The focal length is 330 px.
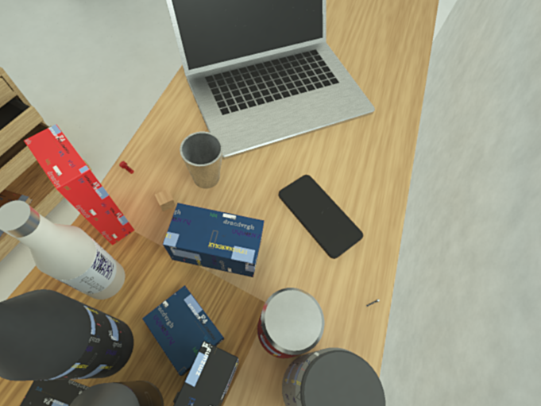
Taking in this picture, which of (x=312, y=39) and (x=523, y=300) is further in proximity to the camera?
(x=312, y=39)

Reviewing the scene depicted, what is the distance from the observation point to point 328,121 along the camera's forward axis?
65.6 cm

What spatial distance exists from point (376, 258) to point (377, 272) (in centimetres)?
2.4

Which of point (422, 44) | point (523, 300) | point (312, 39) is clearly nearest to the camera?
point (523, 300)

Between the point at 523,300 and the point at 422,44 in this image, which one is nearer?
the point at 523,300

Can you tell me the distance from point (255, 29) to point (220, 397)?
66.6 cm

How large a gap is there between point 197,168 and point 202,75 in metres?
0.286

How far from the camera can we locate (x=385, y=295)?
20.48 inches

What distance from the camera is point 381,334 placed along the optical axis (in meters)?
0.494

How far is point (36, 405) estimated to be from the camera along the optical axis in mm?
415

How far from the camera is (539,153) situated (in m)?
0.637

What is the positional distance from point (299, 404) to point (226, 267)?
0.213m

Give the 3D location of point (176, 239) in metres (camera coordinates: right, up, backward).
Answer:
(-0.131, -0.051, -0.455)

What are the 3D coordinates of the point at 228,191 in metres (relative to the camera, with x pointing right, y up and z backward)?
(-0.075, 0.021, -0.581)

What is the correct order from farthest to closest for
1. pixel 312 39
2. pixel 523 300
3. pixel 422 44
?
pixel 422 44 → pixel 312 39 → pixel 523 300

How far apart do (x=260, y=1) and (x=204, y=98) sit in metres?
0.228

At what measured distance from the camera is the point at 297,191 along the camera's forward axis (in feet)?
1.908

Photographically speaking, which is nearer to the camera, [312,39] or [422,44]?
[312,39]

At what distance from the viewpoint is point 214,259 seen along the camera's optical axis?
1.533 feet

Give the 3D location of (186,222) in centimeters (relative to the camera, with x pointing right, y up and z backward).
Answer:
(-12.1, -2.8, -46.8)

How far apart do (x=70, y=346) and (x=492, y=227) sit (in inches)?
29.99

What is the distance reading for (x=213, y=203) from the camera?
567 millimetres

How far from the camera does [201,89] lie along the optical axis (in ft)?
2.196
